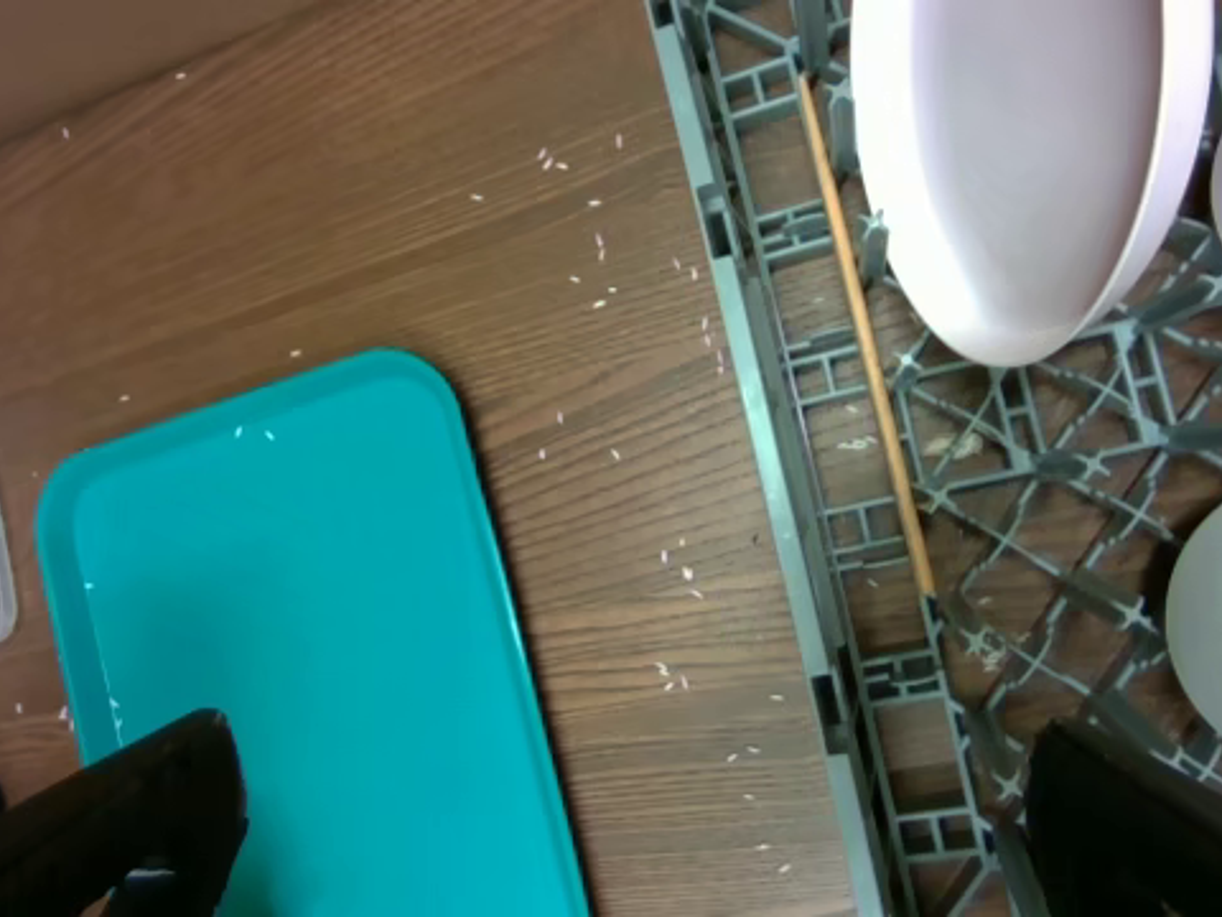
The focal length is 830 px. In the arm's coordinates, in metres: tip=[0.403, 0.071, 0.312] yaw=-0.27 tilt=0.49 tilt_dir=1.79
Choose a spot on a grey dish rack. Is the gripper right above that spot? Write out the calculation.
Grey dish rack: at (1078, 454)
Where the gripper would land: (779, 553)
Error right in the picture ≈ 0.122 m
Error up in the picture ≈ 0.037 m
Picture right, in the arm's axes = (cos(yaw), sin(yaw)) = (cos(-0.27), sin(-0.27)) = (0.964, -0.267)
Picture up, in the arm's axes = (-sin(yaw), cos(yaw)) = (0.267, 0.964)
Move = error right × picture right + error up × picture up = 0.122 × (0.964, -0.267) + 0.037 × (0.267, 0.964) = (0.127, 0.003) m
Goal = tip + move = (0.403, 0.071) + (0.127, 0.003) = (0.530, 0.074) m
Length of the move = √(0.127² + 0.003²) = 0.127 m
Lined up (within 0.02 m)? 0.127 ≥ 0.02, so no
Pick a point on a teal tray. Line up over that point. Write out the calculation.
Teal tray: at (273, 564)
Where the gripper would land: (779, 553)
Error right in the picture ≈ -0.299 m
Error up in the picture ≈ -0.028 m
Picture right, in the arm's axes = (cos(yaw), sin(yaw)) = (cos(-0.27), sin(-0.27)) = (0.964, -0.267)
Picture up, in the arm's axes = (-sin(yaw), cos(yaw)) = (0.267, 0.964)
Move = error right × picture right + error up × picture up = -0.299 × (0.964, -0.267) + (-0.028) × (0.267, 0.964) = (-0.296, 0.053) m
Goal = tip + move = (0.403, 0.071) + (-0.296, 0.053) = (0.107, 0.124) m
Length of the move = √((-0.296)² + 0.053²) = 0.301 m
Lined up before moving (within 0.02 m)? 0.301 ≥ 0.02, so no
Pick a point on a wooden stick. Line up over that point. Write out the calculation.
Wooden stick: at (805, 90)
Where the gripper would land: (779, 553)
Error right in the picture ≈ 0.006 m
Error up in the picture ≈ 0.205 m
Picture right, in the arm's axes = (cos(yaw), sin(yaw)) = (cos(-0.27), sin(-0.27)) = (0.964, -0.267)
Picture up, in the arm's axes = (-sin(yaw), cos(yaw)) = (0.267, 0.964)
Move = error right × picture right + error up × picture up = 0.006 × (0.964, -0.267) + 0.205 × (0.267, 0.964) = (0.061, 0.196) m
Goal = tip + move = (0.403, 0.071) + (0.061, 0.196) = (0.464, 0.267) m
Length of the move = √(0.061² + 0.196²) = 0.205 m
Lined up before moving (within 0.02 m)? 0.205 ≥ 0.02, so no
